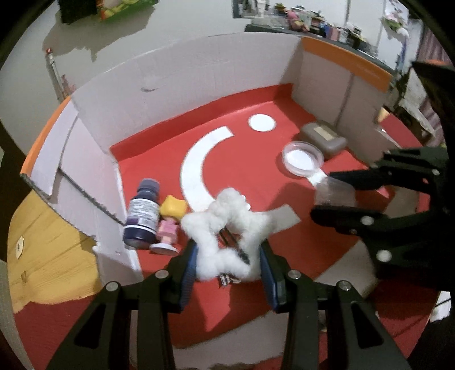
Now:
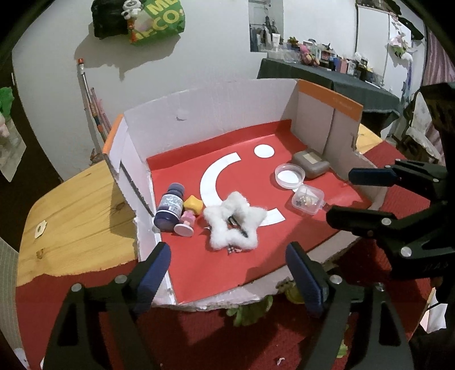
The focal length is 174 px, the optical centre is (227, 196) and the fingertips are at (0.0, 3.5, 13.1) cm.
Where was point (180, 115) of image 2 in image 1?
[148, 83]
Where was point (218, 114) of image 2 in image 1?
[199, 79]
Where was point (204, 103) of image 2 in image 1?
[179, 64]
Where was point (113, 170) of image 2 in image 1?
[42, 193]
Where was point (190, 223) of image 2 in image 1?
[172, 238]
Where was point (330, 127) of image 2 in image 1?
[346, 96]
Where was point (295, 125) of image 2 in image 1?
[298, 91]
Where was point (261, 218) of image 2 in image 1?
[267, 230]
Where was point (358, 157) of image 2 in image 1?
[381, 135]
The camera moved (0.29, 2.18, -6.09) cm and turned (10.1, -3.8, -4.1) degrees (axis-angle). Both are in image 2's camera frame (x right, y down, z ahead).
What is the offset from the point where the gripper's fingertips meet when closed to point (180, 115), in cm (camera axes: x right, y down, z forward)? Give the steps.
In image 1: (148, 83)
Lens distortion: too large to triangulate
Depth by eye ≈ 21.4 cm
Right of the camera ≈ -6.4 cm
Down from the camera ≈ -11.2 cm
Offset = (right, down, depth) − fingertips = (-6.4, -11.2, 21.4) − (0.0, 3.5, 13.1) = (-6.4, -14.7, 8.3) cm
Would closing now pinch that exact spot? no
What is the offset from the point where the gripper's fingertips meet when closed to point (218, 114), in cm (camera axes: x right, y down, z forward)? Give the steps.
In image 1: (199, 79)
Lens distortion: too large to triangulate
Depth by eye ≈ 23.5 cm
Right of the camera ≈ -1.3 cm
Down from the camera ≈ -12.1 cm
Offset = (right, down, depth) − fingertips = (-1.3, -12.1, 23.5) − (0.0, 3.5, 13.1) = (-1.3, -15.6, 10.4) cm
Would closing now pinch that exact spot? no
